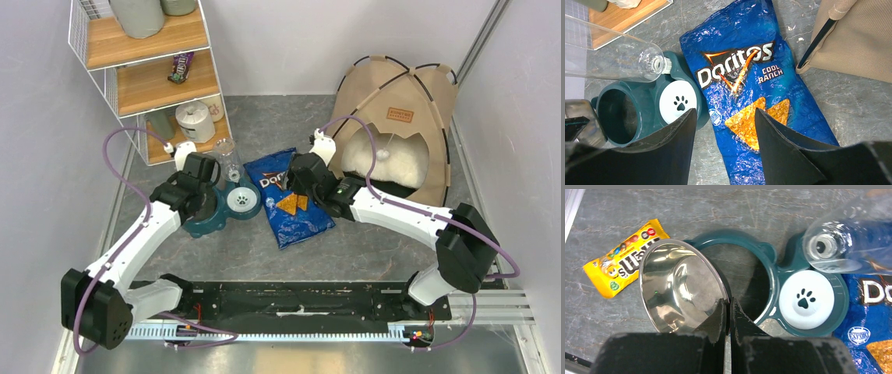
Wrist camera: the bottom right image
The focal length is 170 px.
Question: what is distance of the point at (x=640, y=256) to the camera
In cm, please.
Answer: ~25.0 cm

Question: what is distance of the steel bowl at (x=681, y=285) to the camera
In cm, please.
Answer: ~18.1 cm

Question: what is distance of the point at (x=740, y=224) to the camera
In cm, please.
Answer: ~26.9 cm

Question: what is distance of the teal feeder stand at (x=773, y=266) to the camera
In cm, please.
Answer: ~20.5 cm

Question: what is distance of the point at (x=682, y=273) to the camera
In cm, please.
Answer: ~17.6 cm

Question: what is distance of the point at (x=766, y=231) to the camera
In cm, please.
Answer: ~27.0 cm

